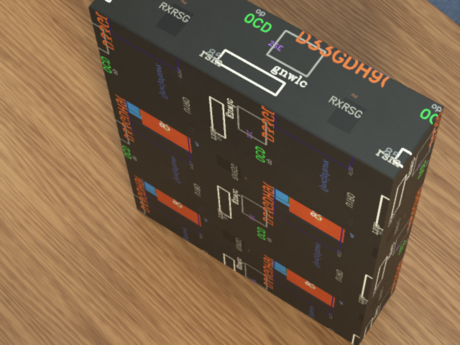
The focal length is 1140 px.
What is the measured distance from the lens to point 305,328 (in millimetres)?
841

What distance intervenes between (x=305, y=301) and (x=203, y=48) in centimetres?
25.9

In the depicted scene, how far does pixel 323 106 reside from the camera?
2.011 ft

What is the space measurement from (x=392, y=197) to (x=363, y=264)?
3.79 inches

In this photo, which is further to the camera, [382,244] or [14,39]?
[14,39]

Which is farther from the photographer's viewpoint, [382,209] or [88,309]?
[88,309]

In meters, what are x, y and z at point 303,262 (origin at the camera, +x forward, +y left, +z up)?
(0.763, -0.049, -0.060)

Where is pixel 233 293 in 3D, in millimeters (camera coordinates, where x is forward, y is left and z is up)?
(855, -3, -91)

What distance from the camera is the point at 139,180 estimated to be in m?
0.83

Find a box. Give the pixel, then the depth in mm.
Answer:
(269, 149), 654 mm

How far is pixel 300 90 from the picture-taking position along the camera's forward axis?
618 mm

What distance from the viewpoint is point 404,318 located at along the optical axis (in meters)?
0.84

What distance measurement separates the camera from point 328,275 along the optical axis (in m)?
0.75

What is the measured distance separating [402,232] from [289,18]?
0.30 m

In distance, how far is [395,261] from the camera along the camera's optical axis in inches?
30.26

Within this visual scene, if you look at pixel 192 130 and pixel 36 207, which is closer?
pixel 192 130

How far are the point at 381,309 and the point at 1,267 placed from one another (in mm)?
290

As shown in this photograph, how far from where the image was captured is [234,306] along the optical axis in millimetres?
851
